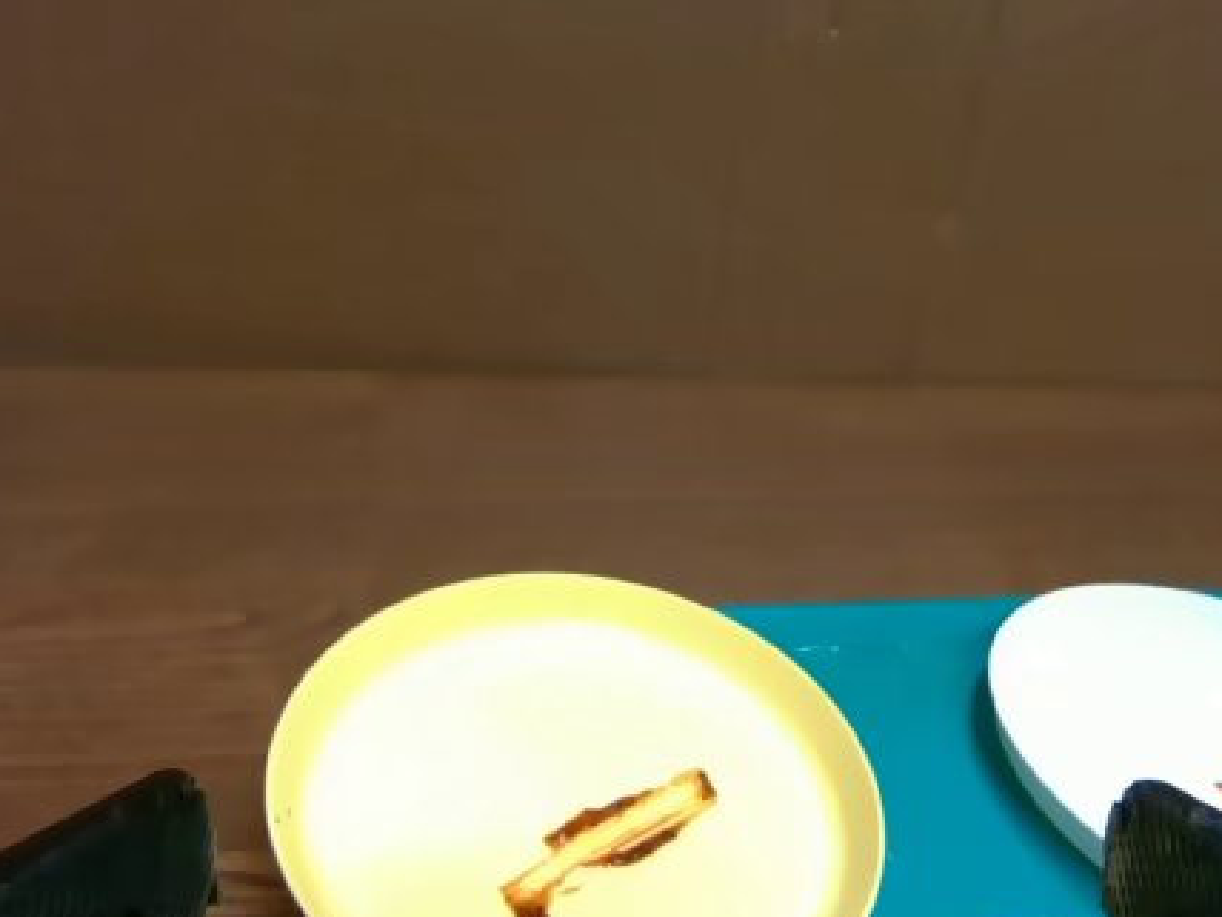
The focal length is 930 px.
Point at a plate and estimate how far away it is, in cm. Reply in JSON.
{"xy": [521, 701], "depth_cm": 32.5}
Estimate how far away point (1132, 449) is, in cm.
59.7
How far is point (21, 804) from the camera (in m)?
0.286
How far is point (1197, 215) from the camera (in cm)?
62.7
